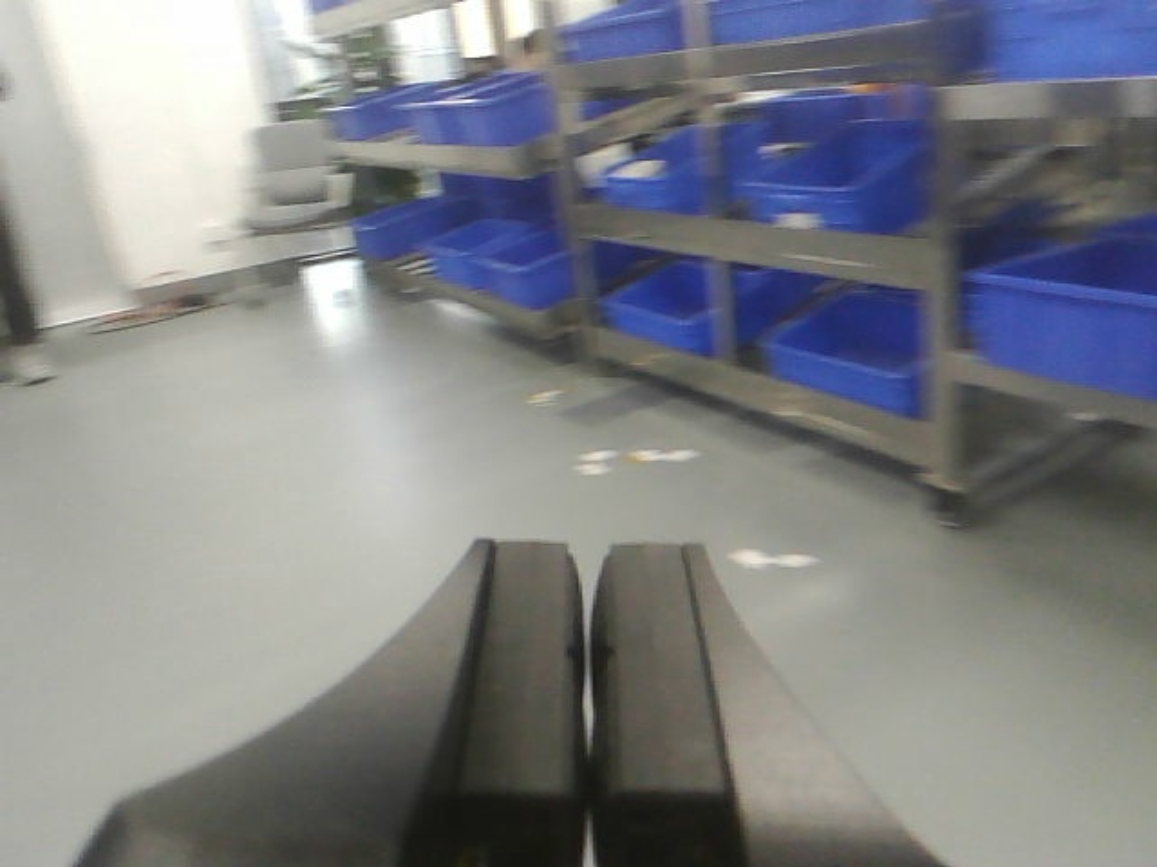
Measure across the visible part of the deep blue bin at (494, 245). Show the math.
True span: about 37.8 cm
Edge pixels: (437, 274), (530, 228)
Apparent span = sqrt((530 - 437)^2 + (274 - 228)^2) = 104 px
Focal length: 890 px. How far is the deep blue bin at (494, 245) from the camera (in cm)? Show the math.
Depth = focal length * true span / apparent span = 890 * 37.8 / 104 = 323.5 cm
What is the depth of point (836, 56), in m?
1.790
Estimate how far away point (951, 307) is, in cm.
168.6
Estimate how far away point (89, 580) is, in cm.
208.3
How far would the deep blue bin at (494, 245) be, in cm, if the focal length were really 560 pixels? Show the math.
Depth = focal length * true span / apparent span = 560 * 37.8 / 104 = 203.5 cm
